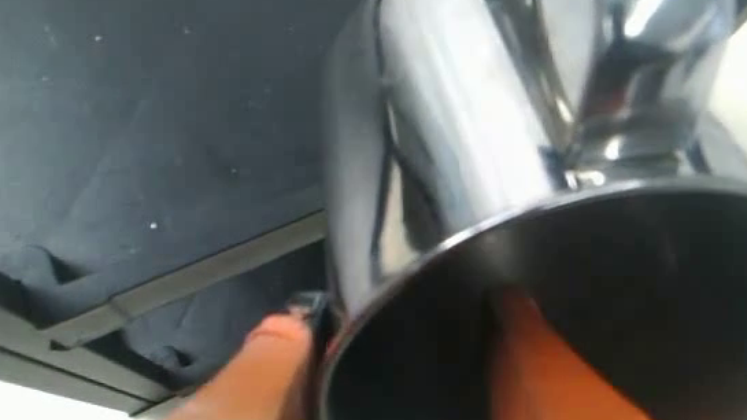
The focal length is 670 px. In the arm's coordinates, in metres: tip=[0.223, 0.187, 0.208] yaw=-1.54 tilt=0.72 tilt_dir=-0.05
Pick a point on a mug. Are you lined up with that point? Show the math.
Mug: pixel (525, 132)
Where the gripper would land if lowered straight down: (399, 353)
Error right in the image ≈ 0.011 m
Error up in the image ≈ 0.020 m
Image right, in the arm's axes = (cos(yaw), sin(yaw)) = (cos(-1.54), sin(-1.54)) = (0.031, -1.000)
Image up, in the arm's axes = (-sin(yaw), cos(yaw)) = (1.000, 0.031)
Move = error right * image right + error up * image up = 0.011 * (0.031, -1.000) + 0.020 * (1.000, 0.031) = (0.020, -0.010) m
New position = tip + move = (0.223, 0.187) + (0.020, -0.010) = (0.243, 0.177) m
Distance to move = sqrt(0.020^2 + (-0.010)^2) = 0.022 m
Lined up (within 0.02 m)? 0.022 >= 0.02, so no
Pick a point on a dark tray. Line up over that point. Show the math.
Dark tray: pixel (141, 24)
Where the gripper would land if lowered straight down: (399, 353)
Error right in the image ≈ -0.075 m
Error up in the image ≈ 0.094 m
Image right, in the arm's axes = (cos(yaw), sin(yaw)) = (cos(-1.54), sin(-1.54)) = (0.031, -1.000)
Image up, in the arm's axes = (-sin(yaw), cos(yaw)) = (1.000, 0.031)
Move = error right * image right + error up * image up = -0.075 * (0.031, -1.000) + 0.094 * (1.000, 0.031) = (0.092, 0.078) m
New position = tip + move = (0.223, 0.187) + (0.092, 0.078) = (0.315, 0.265) m
Distance to move = sqrt(0.092^2 + 0.078^2) = 0.121 m
Lined up before the move (within 0.02 m)? 0.121 >= 0.02, so no
